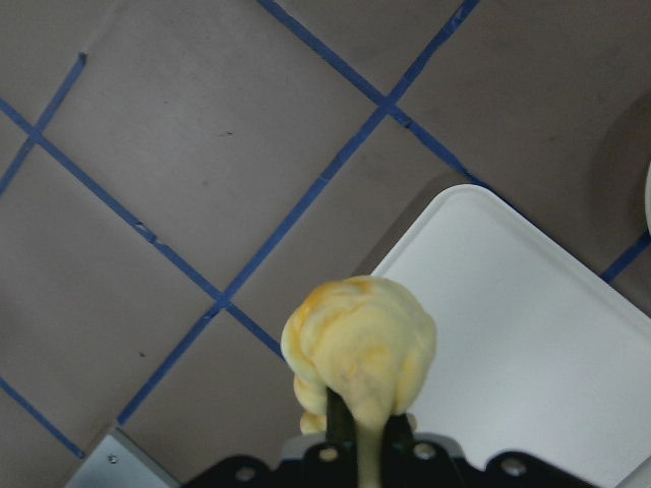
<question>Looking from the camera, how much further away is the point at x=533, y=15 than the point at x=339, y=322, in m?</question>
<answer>0.222</answer>
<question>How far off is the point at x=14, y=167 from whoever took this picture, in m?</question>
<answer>0.469</answer>
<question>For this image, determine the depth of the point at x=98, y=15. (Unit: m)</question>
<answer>0.433</answer>
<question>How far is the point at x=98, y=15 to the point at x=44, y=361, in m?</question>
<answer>0.354</answer>
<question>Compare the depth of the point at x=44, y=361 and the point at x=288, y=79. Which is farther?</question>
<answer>point at x=44, y=361</answer>
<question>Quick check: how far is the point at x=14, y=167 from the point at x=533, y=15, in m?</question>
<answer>0.501</answer>
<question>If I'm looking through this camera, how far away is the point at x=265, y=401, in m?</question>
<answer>0.466</answer>
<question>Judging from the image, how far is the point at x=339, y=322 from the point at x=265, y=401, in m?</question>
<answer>0.342</answer>
